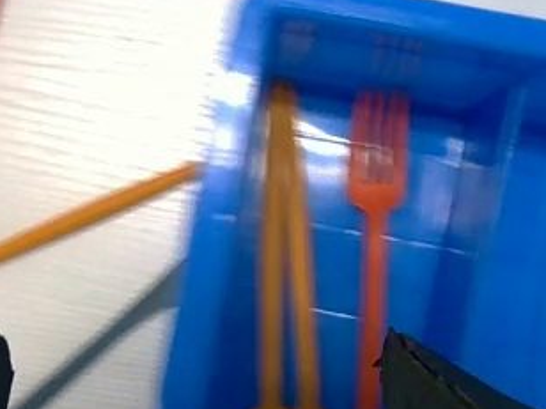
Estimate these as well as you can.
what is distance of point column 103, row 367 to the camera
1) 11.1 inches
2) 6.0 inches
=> 1) 11.1 inches
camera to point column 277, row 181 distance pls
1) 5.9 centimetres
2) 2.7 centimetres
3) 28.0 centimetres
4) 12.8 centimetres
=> 3) 28.0 centimetres
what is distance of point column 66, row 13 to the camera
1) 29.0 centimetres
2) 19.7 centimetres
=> 1) 29.0 centimetres
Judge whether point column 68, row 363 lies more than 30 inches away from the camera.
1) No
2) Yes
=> 1) No
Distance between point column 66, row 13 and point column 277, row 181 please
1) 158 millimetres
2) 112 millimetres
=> 2) 112 millimetres
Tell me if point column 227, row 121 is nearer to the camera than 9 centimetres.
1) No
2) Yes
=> 1) No
